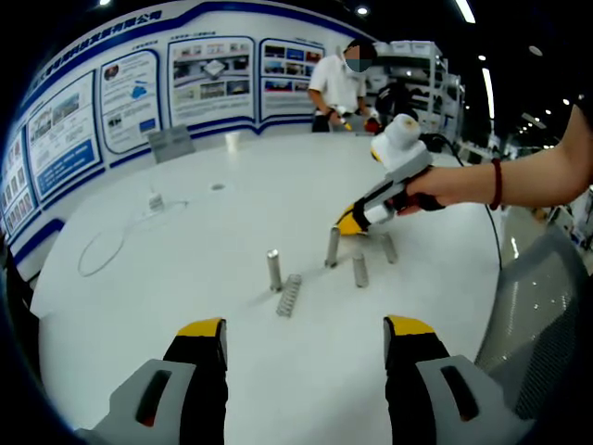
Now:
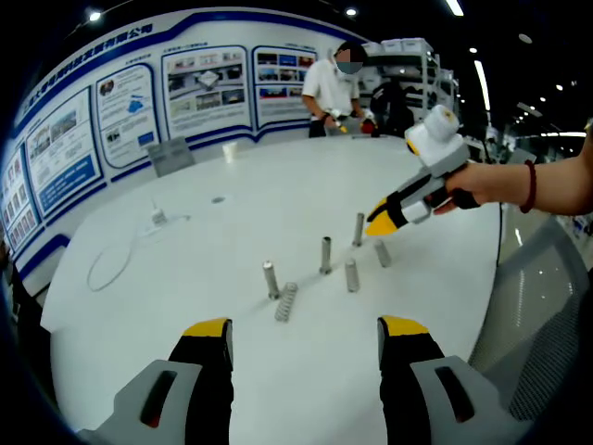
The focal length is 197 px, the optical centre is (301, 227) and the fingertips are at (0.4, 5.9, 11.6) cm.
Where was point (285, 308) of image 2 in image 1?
[288, 302]
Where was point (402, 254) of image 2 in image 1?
[408, 251]
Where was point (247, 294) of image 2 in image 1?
[248, 286]
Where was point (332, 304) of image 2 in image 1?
[337, 299]
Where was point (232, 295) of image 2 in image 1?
[231, 287]
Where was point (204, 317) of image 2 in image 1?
[200, 314]
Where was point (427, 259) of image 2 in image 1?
[432, 257]
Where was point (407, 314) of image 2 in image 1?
[413, 314]
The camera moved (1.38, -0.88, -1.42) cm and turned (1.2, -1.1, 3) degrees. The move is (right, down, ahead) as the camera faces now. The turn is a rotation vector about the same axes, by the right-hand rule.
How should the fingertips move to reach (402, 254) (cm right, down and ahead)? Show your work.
Same point in image 1: (408, 251)
Lens distortion: too large to triangulate
Estimated depth: about 29.2 cm
Right of the camera: about 16.6 cm
Down from the camera: about 4.5 cm
From the fingertips = (right, down, depth) - fingertips = (16.6, 4.5, 29.2) - (0.4, 5.9, 11.6) = (16.2, -1.4, 17.6) cm
Between the fingers? no
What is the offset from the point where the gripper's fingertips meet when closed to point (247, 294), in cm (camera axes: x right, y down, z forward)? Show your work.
Same point in image 1: (248, 286)
Lens distortion: small
With the camera's turn undone = (248, 286) rotated by (-1.2, 1.1, -3) degrees = (255, 293)
Disparity in x = 255 - 247 = 8 px, too small to triangulate
Estimated depth: about 24.7 cm
Right of the camera: about -7.3 cm
Down from the camera: about 9.0 cm
From the fingertips = (right, down, depth) - fingertips = (-7.3, 9.0, 24.7) - (0.4, 5.9, 11.6) = (-7.7, 3.1, 13.1) cm
Between the fingers? no
